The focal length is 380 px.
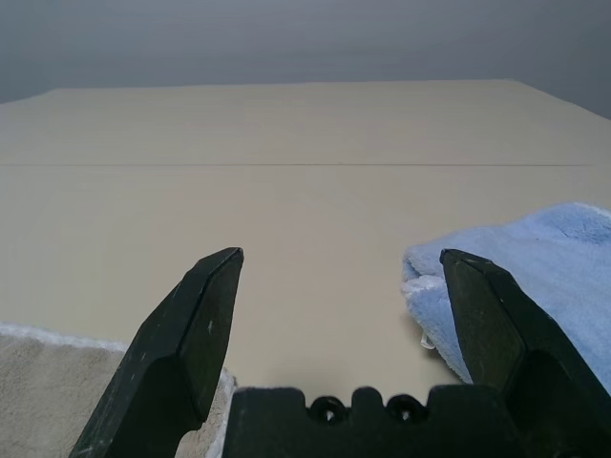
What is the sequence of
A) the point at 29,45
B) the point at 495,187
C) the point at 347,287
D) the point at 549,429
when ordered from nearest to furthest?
the point at 549,429, the point at 347,287, the point at 495,187, the point at 29,45

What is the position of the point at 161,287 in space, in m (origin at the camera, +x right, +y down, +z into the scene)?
(-0.094, 0.038, 0.251)

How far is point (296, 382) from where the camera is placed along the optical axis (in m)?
0.184

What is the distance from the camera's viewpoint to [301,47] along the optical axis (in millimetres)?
813

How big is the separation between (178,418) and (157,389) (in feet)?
0.041

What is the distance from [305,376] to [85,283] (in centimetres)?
17.2

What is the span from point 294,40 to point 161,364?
857 millimetres

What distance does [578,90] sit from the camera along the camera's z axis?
0.814m

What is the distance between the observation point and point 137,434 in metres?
0.064

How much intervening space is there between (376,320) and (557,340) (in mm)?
146

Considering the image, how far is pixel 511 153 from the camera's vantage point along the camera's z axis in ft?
1.464

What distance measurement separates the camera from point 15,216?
35.6 cm

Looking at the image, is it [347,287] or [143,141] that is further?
[143,141]

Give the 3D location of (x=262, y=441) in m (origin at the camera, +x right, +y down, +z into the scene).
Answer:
(-0.006, 0.033, 0.058)

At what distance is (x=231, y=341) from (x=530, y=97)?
0.714 meters

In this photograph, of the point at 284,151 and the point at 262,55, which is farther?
the point at 262,55

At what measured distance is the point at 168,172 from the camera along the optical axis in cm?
44.7

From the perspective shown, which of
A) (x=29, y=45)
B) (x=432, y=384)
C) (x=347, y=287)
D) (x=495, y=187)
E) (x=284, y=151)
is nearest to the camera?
(x=432, y=384)

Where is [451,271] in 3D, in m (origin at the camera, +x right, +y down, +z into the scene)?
(0.046, 0.013, 0.115)

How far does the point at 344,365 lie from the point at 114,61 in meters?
0.946

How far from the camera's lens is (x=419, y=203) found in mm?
354

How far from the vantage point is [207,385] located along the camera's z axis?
87mm

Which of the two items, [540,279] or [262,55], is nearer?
[540,279]
